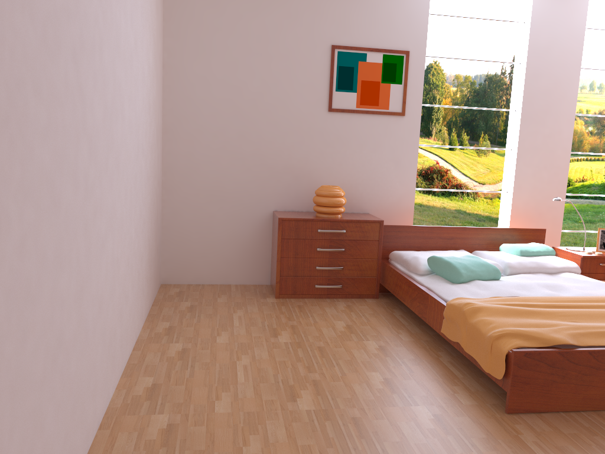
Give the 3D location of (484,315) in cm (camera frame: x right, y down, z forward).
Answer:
(94, 46, 270)

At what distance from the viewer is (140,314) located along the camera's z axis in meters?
3.13

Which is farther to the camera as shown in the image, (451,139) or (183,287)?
(451,139)

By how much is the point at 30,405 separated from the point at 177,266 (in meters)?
2.95

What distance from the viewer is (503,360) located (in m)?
2.35

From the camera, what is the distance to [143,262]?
3.20 meters

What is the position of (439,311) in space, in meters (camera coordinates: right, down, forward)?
(0.81, 0.49, 3.07)

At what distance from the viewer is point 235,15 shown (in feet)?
13.2

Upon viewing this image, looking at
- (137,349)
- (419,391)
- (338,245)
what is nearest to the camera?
(419,391)

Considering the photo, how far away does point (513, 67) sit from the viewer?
6450mm

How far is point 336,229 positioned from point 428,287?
2.95 ft

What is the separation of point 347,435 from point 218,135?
2694mm

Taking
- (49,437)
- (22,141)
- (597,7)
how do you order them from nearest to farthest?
(22,141) → (49,437) → (597,7)

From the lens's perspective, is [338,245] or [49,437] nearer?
[49,437]

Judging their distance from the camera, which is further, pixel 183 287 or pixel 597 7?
pixel 597 7

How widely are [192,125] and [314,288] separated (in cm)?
158

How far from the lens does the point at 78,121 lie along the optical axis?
1681mm

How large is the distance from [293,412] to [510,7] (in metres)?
5.94

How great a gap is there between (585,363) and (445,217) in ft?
14.6

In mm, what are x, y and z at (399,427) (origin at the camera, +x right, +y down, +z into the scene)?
(403, 835, 2187)

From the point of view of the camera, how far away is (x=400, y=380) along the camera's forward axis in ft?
8.66

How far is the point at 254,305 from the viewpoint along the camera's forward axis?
377 centimetres

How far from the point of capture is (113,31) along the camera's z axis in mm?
2191
